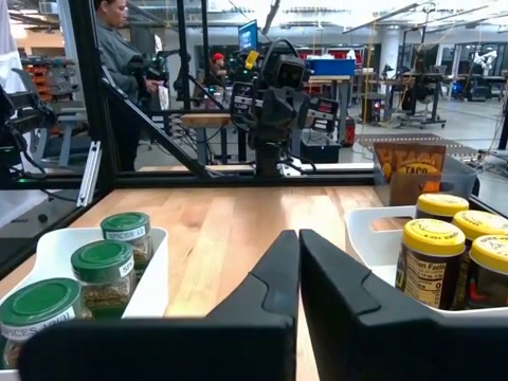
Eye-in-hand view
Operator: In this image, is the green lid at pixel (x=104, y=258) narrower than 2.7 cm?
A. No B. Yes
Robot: A
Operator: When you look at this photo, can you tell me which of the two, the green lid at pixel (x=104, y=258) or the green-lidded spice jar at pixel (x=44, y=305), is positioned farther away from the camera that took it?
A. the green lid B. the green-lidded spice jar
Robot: A
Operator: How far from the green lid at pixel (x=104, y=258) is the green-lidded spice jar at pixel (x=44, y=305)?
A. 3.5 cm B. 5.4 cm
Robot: B
